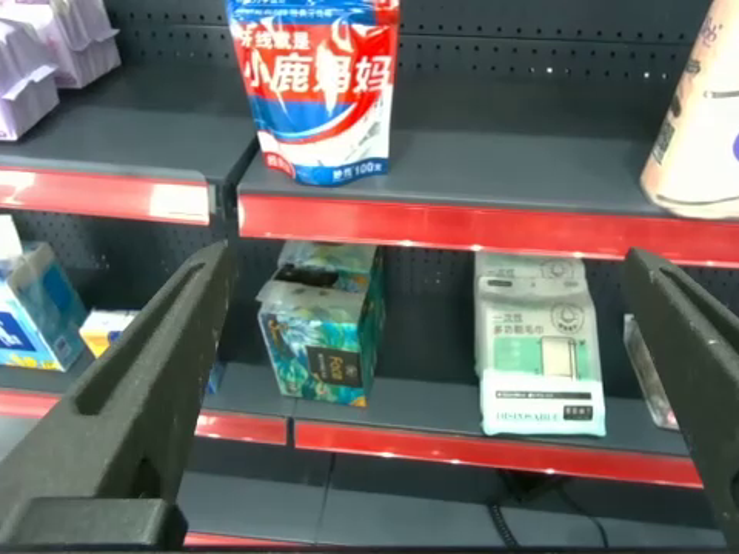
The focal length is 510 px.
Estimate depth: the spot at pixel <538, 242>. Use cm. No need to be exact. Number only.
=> 47
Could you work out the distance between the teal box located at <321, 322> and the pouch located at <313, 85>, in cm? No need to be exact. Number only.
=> 33
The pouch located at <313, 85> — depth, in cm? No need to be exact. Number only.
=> 47
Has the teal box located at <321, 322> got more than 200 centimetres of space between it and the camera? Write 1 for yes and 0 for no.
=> 0
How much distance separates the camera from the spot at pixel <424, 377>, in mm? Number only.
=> 842
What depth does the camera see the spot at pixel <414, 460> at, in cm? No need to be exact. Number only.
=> 110
